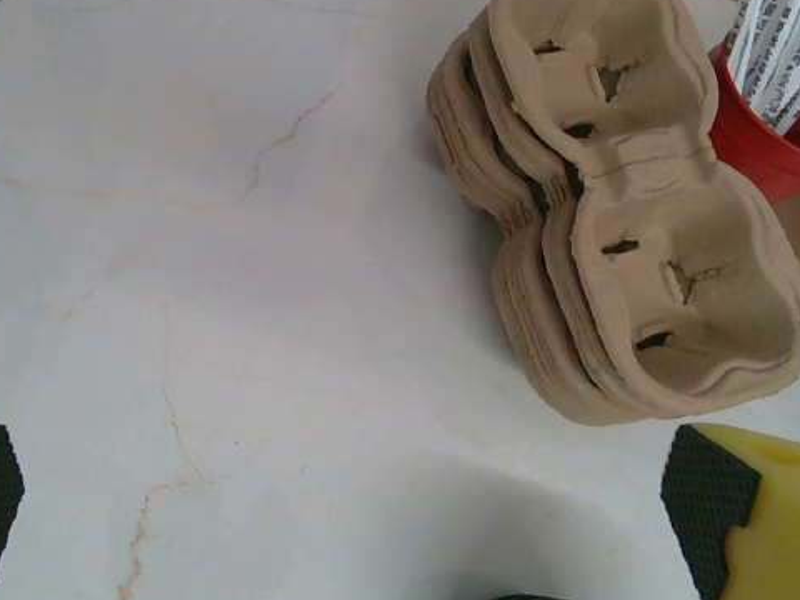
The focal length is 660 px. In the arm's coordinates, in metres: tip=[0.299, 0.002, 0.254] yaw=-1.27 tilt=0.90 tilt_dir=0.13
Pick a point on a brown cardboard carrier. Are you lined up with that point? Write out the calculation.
Brown cardboard carrier: at (652, 297)
Going straight down, the gripper lands at: (226, 500)
Gap right in the picture ~ 0.195 m
Gap up in the picture ~ 0.088 m
Picture right, in the arm's axes = (cos(yaw), sin(yaw)) = (cos(-1.27), sin(-1.27)) = (0.296, -0.955)
Picture up, in the arm's axes = (-sin(yaw), cos(yaw)) = (0.955, 0.296)
Move = gap right * picture right + gap up * picture up = 0.195 * (0.296, -0.955) + 0.088 * (0.955, 0.296) = (0.142, -0.160) m
Goal = tip + move = (0.299, 0.002) + (0.142, -0.160) = (0.441, -0.158) m
Distance to move = sqrt(0.142**2 + (-0.160)**2) = 0.214 m
Lined up (within 0.02 m)? 0.214 >= 0.02, so no
